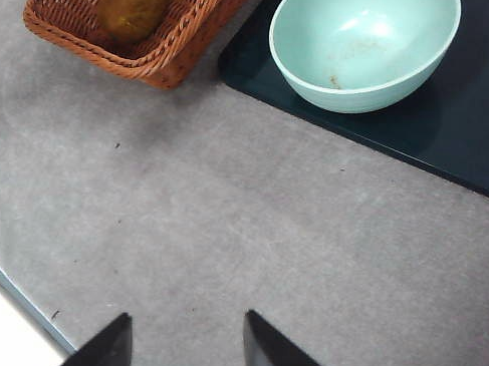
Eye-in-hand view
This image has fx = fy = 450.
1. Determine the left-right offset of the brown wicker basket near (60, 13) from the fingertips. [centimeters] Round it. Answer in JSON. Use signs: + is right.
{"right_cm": -13}
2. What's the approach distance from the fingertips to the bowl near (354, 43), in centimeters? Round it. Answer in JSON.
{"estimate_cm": 28}
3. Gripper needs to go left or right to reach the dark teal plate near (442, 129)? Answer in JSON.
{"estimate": "right"}
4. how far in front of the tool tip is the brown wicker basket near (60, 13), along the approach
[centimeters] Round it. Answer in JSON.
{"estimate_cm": 40}
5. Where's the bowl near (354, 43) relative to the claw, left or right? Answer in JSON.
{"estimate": "right"}
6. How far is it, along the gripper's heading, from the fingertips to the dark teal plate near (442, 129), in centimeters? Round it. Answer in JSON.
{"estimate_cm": 21}
